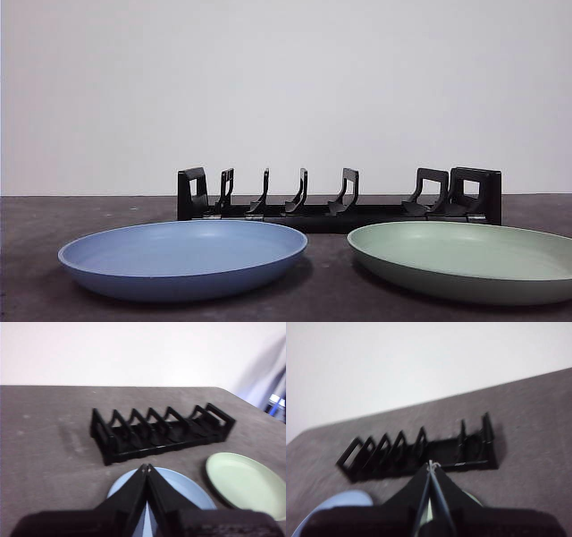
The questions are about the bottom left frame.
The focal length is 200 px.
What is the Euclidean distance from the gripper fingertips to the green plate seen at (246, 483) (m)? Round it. 0.45 m, roughly.
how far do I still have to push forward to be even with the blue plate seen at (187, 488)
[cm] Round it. 23 cm forward.
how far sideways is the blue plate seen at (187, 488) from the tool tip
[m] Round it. 0.08 m right, roughly.
